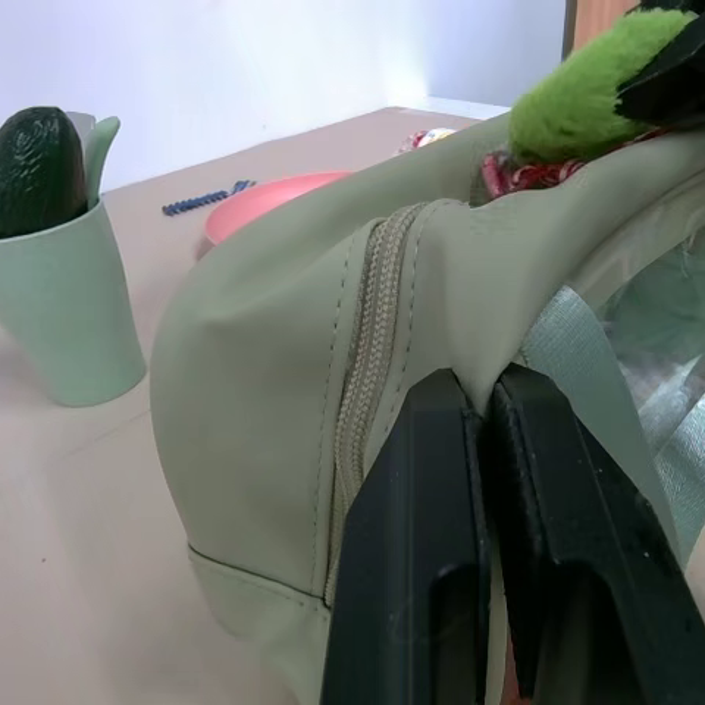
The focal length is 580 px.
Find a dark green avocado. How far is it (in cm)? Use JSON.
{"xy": [22, 187], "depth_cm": 25.9}
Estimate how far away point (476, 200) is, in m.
0.155
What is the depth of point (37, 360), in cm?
29.3
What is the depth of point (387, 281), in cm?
11.1
